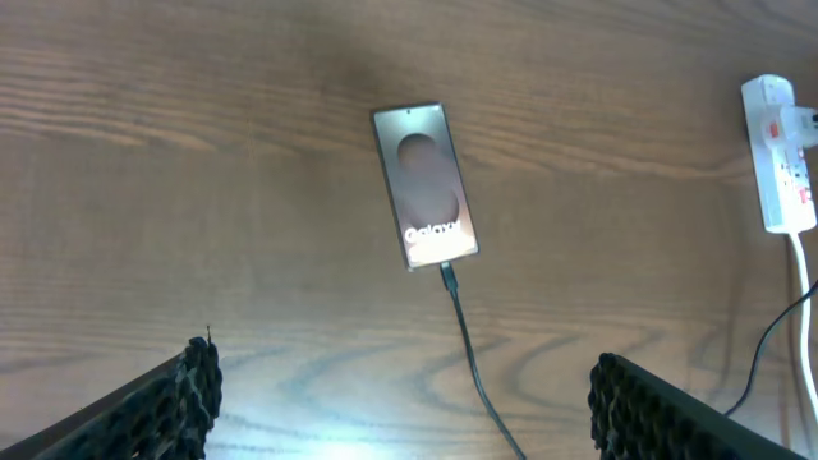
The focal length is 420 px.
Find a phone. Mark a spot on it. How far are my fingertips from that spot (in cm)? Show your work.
Where the fingertips would meet: at (408, 377), depth ~ 9.5 cm
Phone: at (413, 138), depth ~ 42.4 cm
Forward = object depth - fingertip depth = 42.4 - 9.5 = 32.9 cm
Right of the fingertips ~ 0.2 cm
Down from the fingertips ~ -12.7 cm
Distance = sqrt(forward**2 + right**2 + down**2) = sqrt(32.9**2 + 0.2**2 + (-12.7)**2) = 35.3 cm
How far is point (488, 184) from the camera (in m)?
0.446
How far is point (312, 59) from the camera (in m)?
0.421
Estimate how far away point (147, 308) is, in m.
0.352
